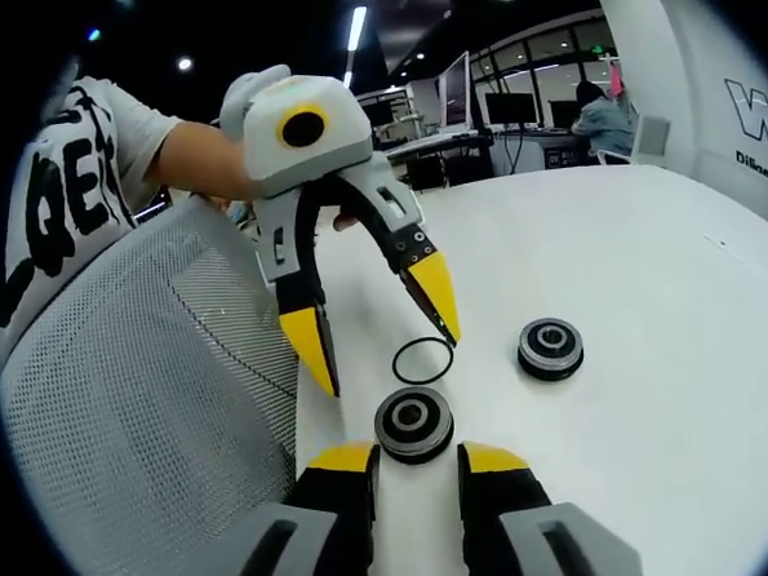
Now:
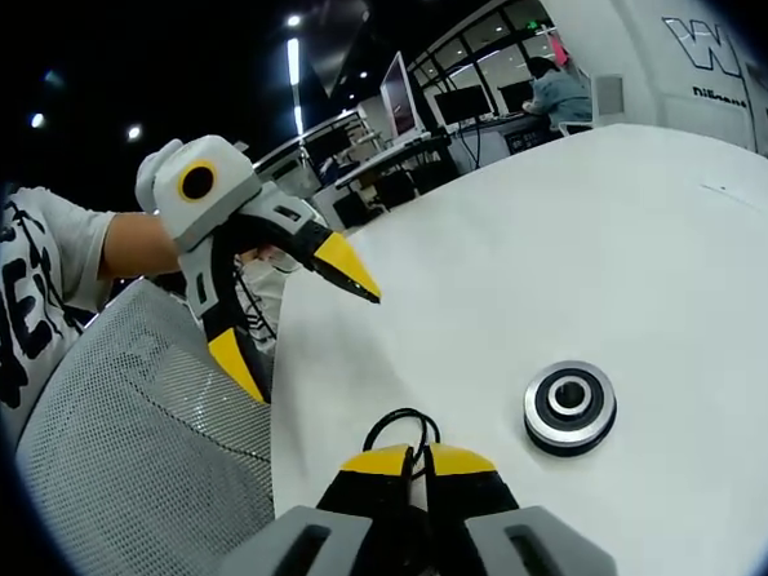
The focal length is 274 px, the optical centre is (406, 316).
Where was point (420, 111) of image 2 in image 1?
[471, 107]
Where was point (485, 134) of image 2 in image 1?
[527, 143]
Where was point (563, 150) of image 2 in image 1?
[599, 177]
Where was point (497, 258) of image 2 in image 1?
[515, 249]
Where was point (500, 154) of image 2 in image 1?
[536, 165]
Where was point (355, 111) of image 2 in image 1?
[403, 89]
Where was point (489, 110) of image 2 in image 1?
[535, 120]
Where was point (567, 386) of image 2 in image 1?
[551, 332]
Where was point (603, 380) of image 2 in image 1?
[576, 334]
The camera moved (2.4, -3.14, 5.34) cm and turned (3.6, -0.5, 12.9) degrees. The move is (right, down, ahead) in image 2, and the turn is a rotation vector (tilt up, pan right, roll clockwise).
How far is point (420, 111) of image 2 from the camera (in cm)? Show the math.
Match in image 1: (471, 107)
Lens distortion: too large to triangulate
Estimated depth ≈ 52.3 cm
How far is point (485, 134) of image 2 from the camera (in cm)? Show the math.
Match in image 1: (527, 143)
Lens distortion: too large to triangulate
Estimated depth ≈ 153.8 cm
